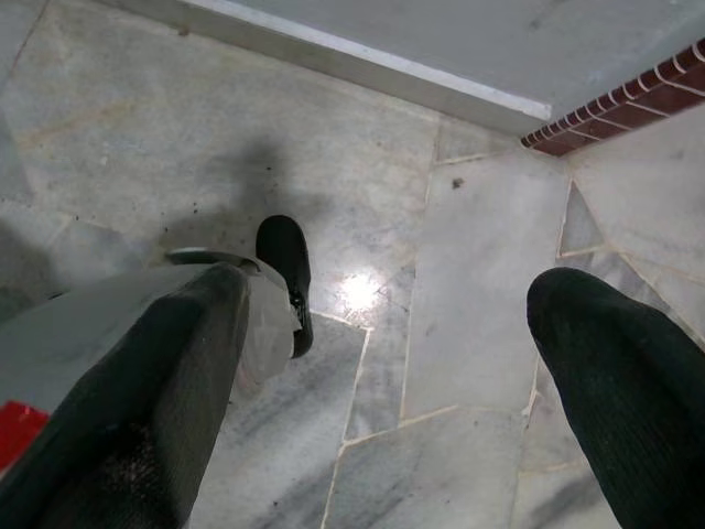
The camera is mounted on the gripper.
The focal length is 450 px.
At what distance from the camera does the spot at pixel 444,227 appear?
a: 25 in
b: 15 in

a

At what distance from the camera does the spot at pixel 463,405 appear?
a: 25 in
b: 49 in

a

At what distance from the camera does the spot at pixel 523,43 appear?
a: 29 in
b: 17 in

b

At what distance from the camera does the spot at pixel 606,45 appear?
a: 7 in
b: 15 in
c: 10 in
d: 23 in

b

